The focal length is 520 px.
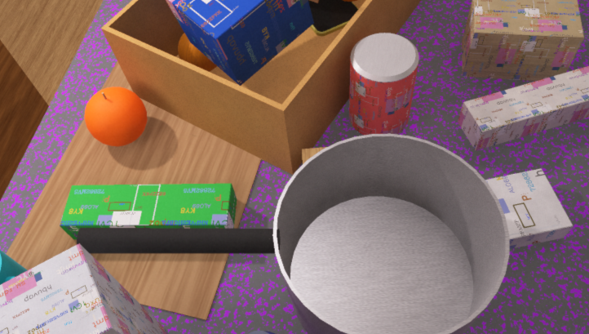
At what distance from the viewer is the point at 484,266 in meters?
0.49

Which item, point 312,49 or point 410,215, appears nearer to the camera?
point 410,215

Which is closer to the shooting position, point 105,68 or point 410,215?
point 410,215

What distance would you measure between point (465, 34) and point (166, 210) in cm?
44.8

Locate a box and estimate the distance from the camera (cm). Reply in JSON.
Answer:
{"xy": [520, 37], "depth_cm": 61.6}

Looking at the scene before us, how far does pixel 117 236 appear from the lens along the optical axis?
435 mm

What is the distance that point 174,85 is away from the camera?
24.16 inches

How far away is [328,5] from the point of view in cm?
76.2

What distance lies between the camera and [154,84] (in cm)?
64.5

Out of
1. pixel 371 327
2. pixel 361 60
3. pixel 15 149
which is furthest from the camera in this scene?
pixel 15 149

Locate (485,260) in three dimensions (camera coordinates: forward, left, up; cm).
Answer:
(48.9, -18.0, -8.8)

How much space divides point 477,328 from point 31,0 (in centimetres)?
245.3

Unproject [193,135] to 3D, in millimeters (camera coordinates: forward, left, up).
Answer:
(663, 130, 40)

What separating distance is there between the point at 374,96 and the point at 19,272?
0.41 m

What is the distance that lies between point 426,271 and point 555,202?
153mm

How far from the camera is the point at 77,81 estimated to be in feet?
2.42

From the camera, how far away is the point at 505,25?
62.2cm

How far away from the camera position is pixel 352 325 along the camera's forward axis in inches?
20.23
